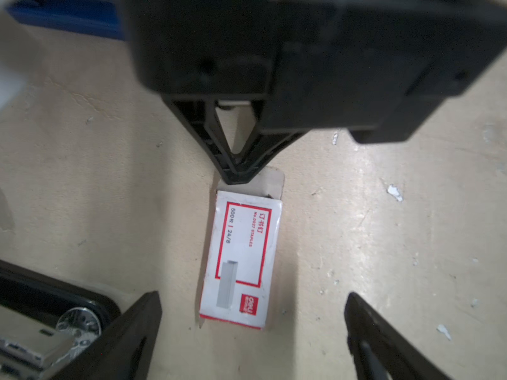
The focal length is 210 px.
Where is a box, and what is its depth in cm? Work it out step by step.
Location: (235, 293)
Endpoints: (208, 254), (273, 264)
Size in pixels = √((273 − 208)² + (264 − 254)²) = 66 px
True size ≈ 3.9 cm
Distance = focal length × true size / size in pixels = 210 × 3.9 / 66 = 12.4 cm
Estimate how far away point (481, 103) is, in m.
0.132
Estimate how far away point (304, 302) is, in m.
0.131
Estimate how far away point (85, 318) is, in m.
0.129
